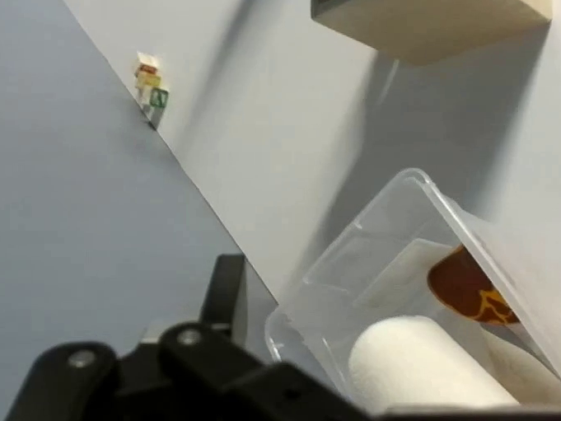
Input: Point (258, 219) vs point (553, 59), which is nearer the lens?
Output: point (553, 59)
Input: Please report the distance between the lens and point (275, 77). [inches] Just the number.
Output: 30.0
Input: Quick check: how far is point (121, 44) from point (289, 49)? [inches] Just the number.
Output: 20.5
